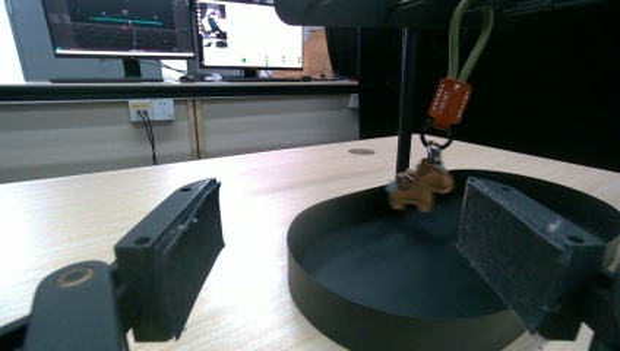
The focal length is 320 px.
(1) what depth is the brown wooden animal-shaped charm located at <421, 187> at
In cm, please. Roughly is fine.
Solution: It's about 28cm away.
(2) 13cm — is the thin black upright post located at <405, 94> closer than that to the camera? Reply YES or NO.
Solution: NO
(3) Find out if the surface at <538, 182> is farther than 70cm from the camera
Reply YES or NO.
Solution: NO
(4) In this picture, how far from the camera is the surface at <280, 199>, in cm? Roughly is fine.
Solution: Estimated at 36cm.
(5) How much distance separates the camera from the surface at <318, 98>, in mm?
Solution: It's about 1642mm away.
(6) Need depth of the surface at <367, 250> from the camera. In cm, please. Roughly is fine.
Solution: It's roughly 25cm from the lens.
